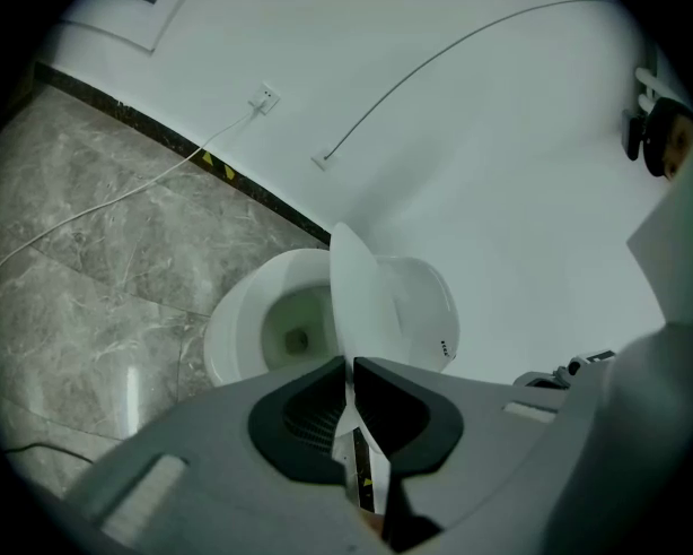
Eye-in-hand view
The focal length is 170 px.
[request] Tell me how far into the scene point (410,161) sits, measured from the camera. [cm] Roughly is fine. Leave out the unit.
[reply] 69
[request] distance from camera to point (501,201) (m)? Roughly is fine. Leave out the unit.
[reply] 0.66
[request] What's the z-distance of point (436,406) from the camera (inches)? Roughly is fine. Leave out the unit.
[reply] 2
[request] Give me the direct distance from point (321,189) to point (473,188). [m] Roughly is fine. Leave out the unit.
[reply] 0.87
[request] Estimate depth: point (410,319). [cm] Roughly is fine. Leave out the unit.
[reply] 52
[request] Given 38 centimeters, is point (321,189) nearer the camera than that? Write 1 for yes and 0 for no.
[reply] 0
